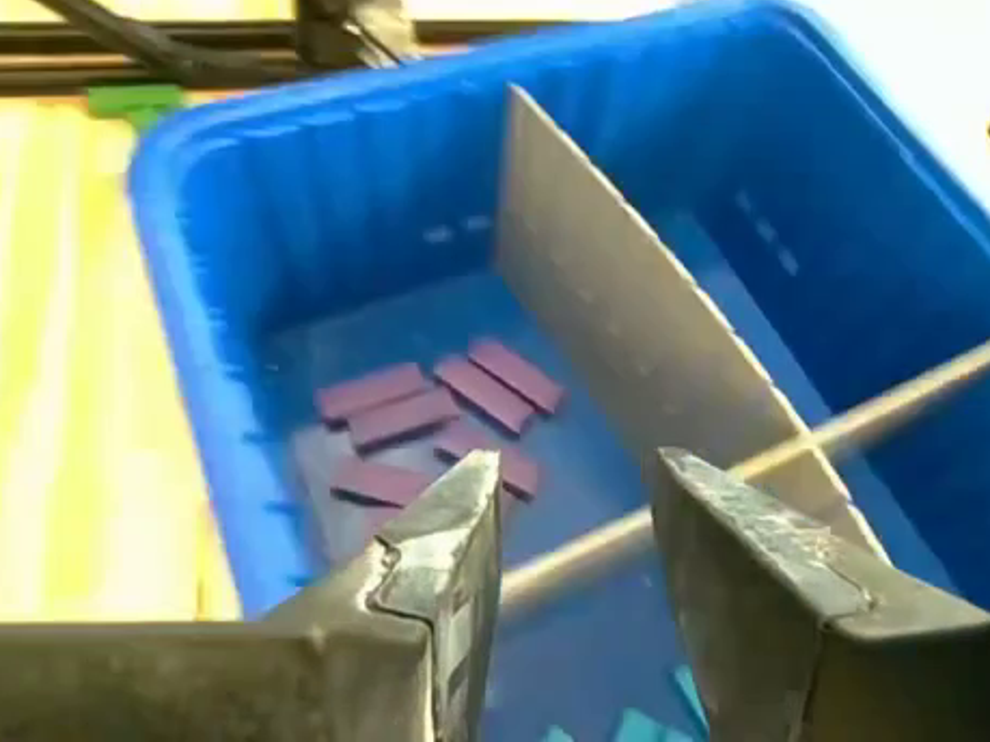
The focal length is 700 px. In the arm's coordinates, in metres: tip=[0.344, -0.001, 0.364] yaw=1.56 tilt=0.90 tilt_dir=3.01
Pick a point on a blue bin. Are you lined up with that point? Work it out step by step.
Blue bin: at (313, 188)
Where the gripper would land, going straight down: (439, 690)
Error right in the picture ≈ -0.099 m
Error up in the picture ≈ 0.257 m
Picture right, in the arm's axes = (cos(yaw), sin(yaw)) = (cos(1.56), sin(1.56)) = (0.011, 1.000)
Picture up, in the arm's axes = (-sin(yaw), cos(yaw)) = (-1.000, 0.011)
Move = error right · picture right + error up · picture up = -0.099 · (0.011, 1.000) + 0.257 · (-1.000, 0.011) = (-0.258, -0.096) m
Goal = tip + move = (0.344, -0.001) + (-0.258, -0.096) = (0.086, -0.097) m
Distance to move = √((-0.258)² + (-0.096)²) = 0.275 m
Lined up (within 0.02 m)? 0.275 ≥ 0.02, so no
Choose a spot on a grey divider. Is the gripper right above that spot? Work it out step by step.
Grey divider: at (682, 387)
Where the gripper would land, going straight down: (439, 690)
Error right in the picture ≈ 0.128 m
Error up in the picture ≈ 0.155 m
Picture right, in the arm's axes = (cos(yaw), sin(yaw)) = (cos(1.56), sin(1.56)) = (0.011, 1.000)
Picture up, in the arm's axes = (-sin(yaw), cos(yaw)) = (-1.000, 0.011)
Move = error right · picture right + error up · picture up = 0.128 · (0.011, 1.000) + 0.155 · (-1.000, 0.011) = (-0.154, 0.130) m
Goal = tip + move = (0.344, -0.001) + (-0.154, 0.130) = (0.190, 0.129) m
Distance to move = √((-0.154)² + 0.130²) = 0.202 m
Lined up (within 0.02 m)? 0.202 ≥ 0.02, so no
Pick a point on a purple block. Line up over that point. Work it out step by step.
Purple block: at (495, 356)
Where the gripper would land, going straight down: (439, 690)
Error right in the picture ≈ 0.028 m
Error up in the picture ≈ 0.228 m
Picture right, in the arm's axes = (cos(yaw), sin(yaw)) = (cos(1.56), sin(1.56)) = (0.011, 1.000)
Picture up, in the arm's axes = (-sin(yaw), cos(yaw)) = (-1.000, 0.011)
Move = error right · picture right + error up · picture up = 0.028 · (0.011, 1.000) + 0.228 · (-1.000, 0.011) = (-0.228, 0.031) m
Goal = tip + move = (0.344, -0.001) + (-0.228, 0.031) = (0.116, 0.030) m
Distance to move = √((-0.228)² + 0.031²) = 0.230 m
Lined up before moving (within 0.02 m)? 0.230 ≥ 0.02, so no
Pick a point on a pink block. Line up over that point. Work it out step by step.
Pink block: at (395, 382)
Where the gripper would land, going straight down: (439, 690)
Error right in the picture ≈ -0.044 m
Error up in the picture ≈ 0.205 m
Picture right, in the arm's axes = (cos(yaw), sin(yaw)) = (cos(1.56), sin(1.56)) = (0.011, 1.000)
Picture up, in the arm's axes = (-sin(yaw), cos(yaw)) = (-1.000, 0.011)
Move = error right · picture right + error up · picture up = -0.044 · (0.011, 1.000) + 0.205 · (-1.000, 0.011) = (-0.205, -0.042) m
Goal = tip + move = (0.344, -0.001) + (-0.205, -0.042) = (0.139, -0.043) m
Distance to move = √((-0.205)² + (-0.042)²) = 0.209 m
Lined up before moving (within 0.02 m)? 0.209 ≥ 0.02, so no
